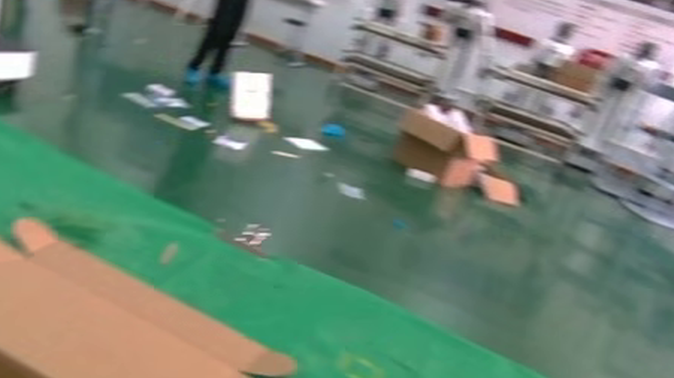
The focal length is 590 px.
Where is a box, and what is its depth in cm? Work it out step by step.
Location: (437, 148)
Edge pixels: (401, 133), (481, 167)
Size in the image = √((481 − 401)² + (167 − 133)²) = 87 px
Real size ≈ 57.5 cm
Distance = focal length × real size / size in the image = 590 × 57.5 / 87 = 389.9 cm
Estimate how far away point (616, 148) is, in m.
5.120
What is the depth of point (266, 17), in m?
6.059
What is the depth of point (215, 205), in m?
2.721
